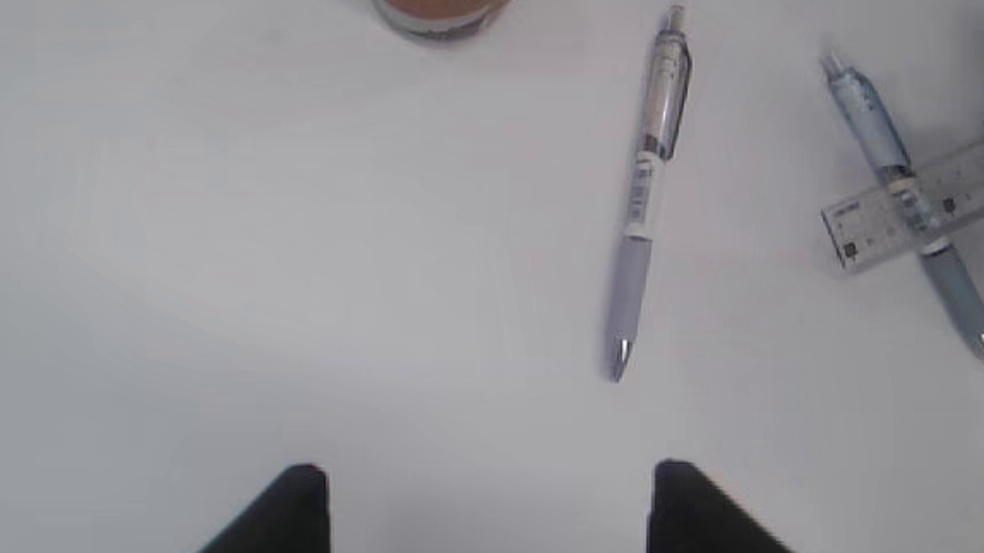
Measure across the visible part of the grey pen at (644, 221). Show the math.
True span ~ 14.3 cm
Edge pixels: (617, 381), (681, 8)
Span in the image = sqrt((681 - 617)**2 + (381 - 8)**2) = 378 px
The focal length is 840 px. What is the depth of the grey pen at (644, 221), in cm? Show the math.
Depth = focal length * true span / span in the image = 840 * 14.3 / 378 = 31.8 cm
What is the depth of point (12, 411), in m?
0.26
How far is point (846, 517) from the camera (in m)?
0.33
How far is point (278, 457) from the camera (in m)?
0.28
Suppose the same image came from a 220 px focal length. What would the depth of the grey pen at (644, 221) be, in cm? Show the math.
Depth = focal length * true span / span in the image = 220 * 14.3 / 378 = 8.3 cm
